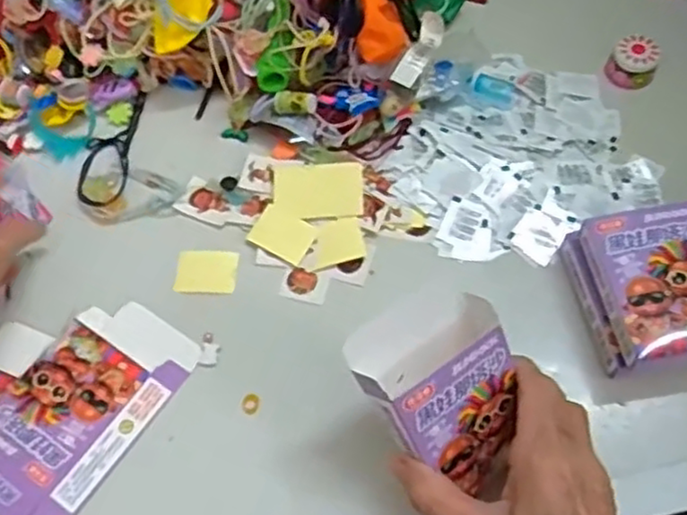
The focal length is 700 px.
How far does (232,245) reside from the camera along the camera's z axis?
18.47 inches

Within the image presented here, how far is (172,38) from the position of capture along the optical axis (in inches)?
18.98

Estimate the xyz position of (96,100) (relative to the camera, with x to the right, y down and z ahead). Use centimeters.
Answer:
(-18.4, -11.7, 51.7)

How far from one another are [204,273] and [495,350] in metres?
0.208

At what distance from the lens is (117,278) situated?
45.9 cm

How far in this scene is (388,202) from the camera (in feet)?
1.555

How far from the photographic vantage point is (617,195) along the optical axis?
47.1cm

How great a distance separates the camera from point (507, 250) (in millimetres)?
456

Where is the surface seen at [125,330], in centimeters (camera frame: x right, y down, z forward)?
(-13.9, 4.7, 44.4)

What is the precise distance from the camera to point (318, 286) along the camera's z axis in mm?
451

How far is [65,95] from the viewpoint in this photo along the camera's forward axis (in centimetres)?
51.7

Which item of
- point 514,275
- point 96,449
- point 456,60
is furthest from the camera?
point 456,60

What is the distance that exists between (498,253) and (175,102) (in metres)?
0.264

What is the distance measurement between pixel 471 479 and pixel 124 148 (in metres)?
0.335

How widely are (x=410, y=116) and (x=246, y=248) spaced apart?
150 mm

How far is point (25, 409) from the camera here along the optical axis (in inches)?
16.51

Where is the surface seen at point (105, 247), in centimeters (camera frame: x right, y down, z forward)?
(-16.1, -0.7, 46.9)

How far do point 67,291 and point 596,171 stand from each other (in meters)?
0.365

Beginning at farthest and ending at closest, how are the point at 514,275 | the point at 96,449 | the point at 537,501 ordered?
the point at 514,275 > the point at 96,449 > the point at 537,501

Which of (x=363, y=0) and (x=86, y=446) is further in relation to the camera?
(x=363, y=0)

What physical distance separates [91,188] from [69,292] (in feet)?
0.251

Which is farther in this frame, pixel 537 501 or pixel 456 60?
pixel 456 60
